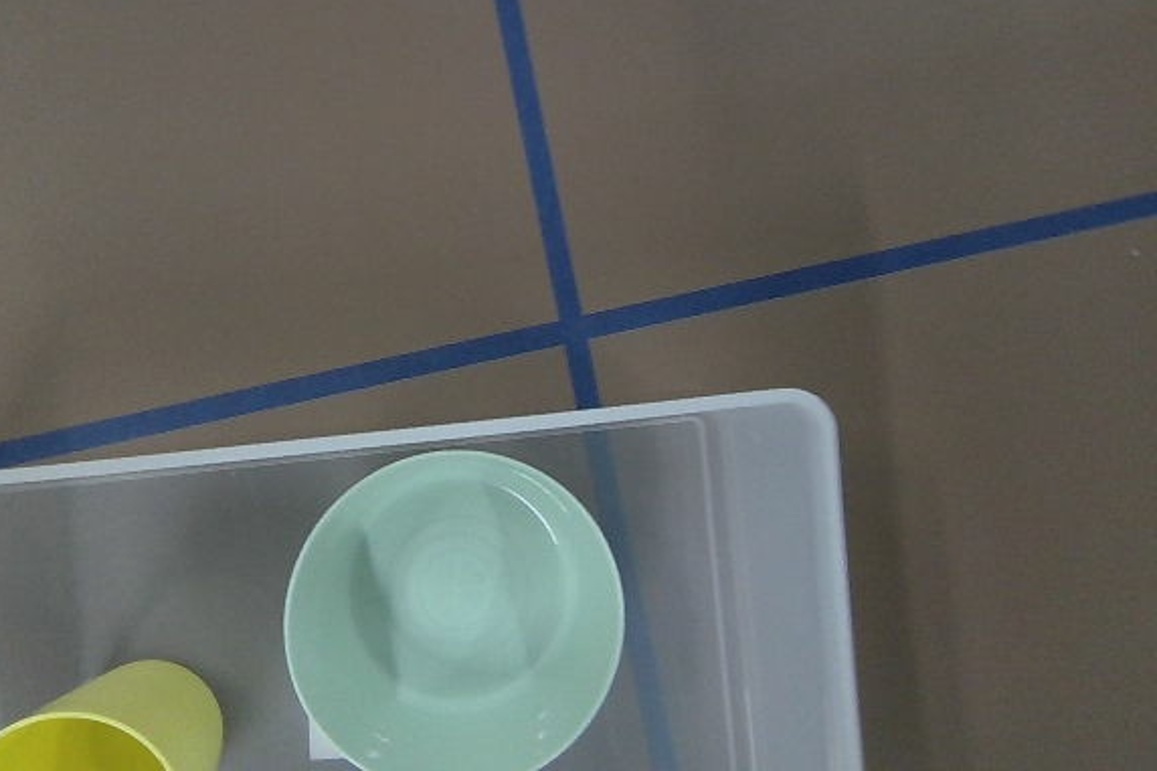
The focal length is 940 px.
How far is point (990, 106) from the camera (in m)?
0.396
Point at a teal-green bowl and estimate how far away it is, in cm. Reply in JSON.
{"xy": [452, 610], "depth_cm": 37.5}
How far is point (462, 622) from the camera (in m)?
0.375
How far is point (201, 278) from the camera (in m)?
0.378
